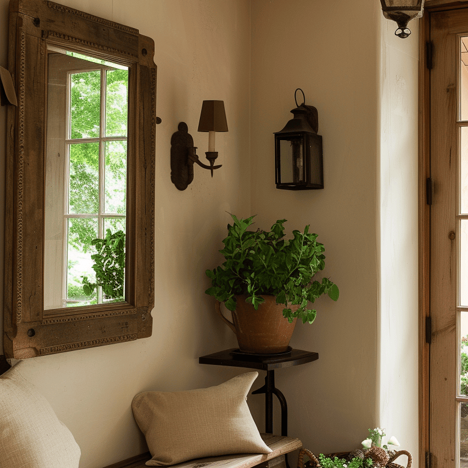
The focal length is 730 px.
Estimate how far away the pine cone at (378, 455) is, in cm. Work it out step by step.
Opposite edges: (365, 450), (386, 465)
Actual size: about 11.0 cm
Apparent size = sqrt((386 - 365)^2 + (465 - 450)^2) = 26 px
Depth = focal length * actual size / apparent size = 730 * 11.0 / 26 = 308.8 cm
